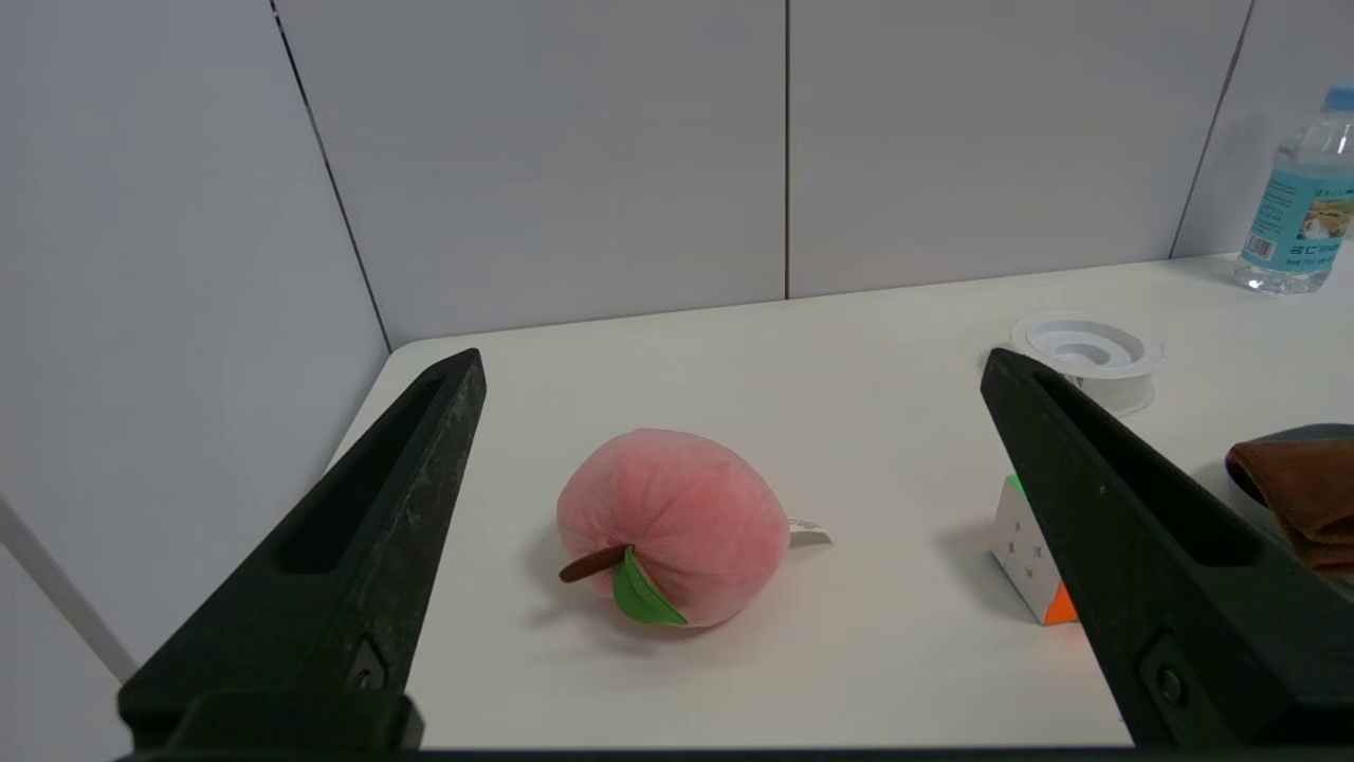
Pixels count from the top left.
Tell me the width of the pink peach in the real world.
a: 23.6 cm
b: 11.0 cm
b
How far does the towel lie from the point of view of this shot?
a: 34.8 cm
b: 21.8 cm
a
